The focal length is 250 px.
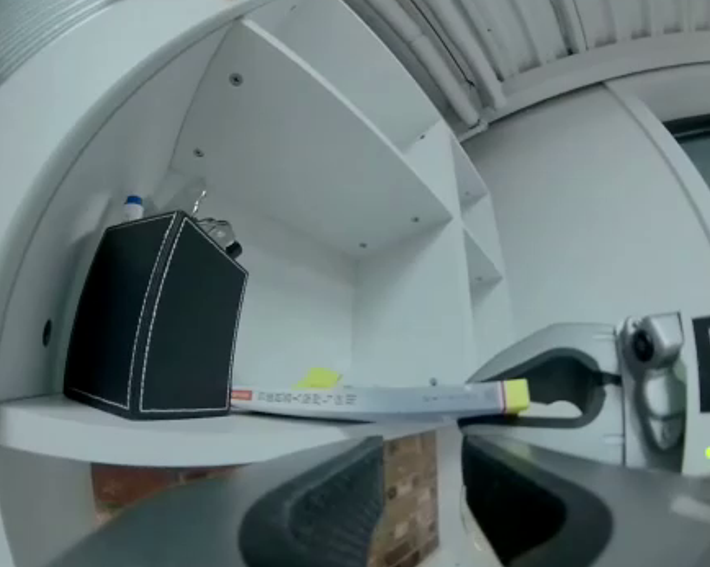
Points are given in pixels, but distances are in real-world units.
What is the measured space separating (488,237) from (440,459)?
0.66 meters

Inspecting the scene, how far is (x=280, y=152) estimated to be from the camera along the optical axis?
0.32 meters

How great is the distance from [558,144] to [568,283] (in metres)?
0.75

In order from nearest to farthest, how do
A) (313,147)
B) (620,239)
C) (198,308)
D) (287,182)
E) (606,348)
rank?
(606,348) < (198,308) < (313,147) < (287,182) < (620,239)

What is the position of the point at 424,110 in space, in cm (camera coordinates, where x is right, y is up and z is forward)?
(14.2, 41.9, 52.0)

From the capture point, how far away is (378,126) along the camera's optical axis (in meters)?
0.57

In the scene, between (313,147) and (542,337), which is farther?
(313,147)

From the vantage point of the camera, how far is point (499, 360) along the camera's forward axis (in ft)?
0.47

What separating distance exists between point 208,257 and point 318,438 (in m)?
0.14

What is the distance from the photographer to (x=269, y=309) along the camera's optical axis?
40.1 cm

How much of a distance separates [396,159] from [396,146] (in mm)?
350

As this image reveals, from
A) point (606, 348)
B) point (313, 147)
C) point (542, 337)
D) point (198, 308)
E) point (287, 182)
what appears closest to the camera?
point (606, 348)

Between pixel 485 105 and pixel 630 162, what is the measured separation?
80.0 cm

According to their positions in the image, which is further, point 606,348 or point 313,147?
point 313,147

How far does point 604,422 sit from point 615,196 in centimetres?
109.4

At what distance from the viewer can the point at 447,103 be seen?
1.09m

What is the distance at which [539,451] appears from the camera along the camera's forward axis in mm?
51

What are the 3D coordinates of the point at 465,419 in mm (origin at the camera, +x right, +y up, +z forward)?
(67, -87, 132)

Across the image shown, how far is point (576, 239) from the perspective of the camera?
676 millimetres

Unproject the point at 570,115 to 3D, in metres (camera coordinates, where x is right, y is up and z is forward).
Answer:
(1.035, 0.947, 0.859)

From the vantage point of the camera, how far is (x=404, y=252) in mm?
454

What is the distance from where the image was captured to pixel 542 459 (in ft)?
0.15

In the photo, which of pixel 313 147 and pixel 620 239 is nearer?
pixel 313 147
